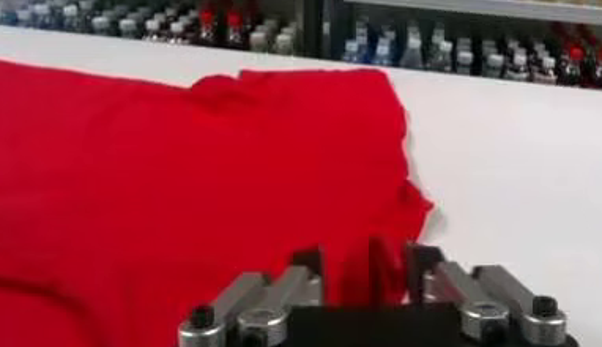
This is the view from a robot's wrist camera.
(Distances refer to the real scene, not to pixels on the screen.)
distance from the point at 432,199 to the point at 3,98 is roughly 37.0 cm
The actual distance between the point at 557,30 and the point at 475,254 is close to 136.6 cm.
The point at 468,41 and the point at 547,46 sit about 24.6 cm from each other.
From where the picture was taken, the point at 557,30 is about 140.6 cm away.
The distance between the lens and the point at 432,199 is 34.3 cm.
In this image, the depth of the point at 547,46 is roughly 141.1 cm.
With the point at 475,254 set to zero depth, the point at 468,41 sits at 110.0 cm.
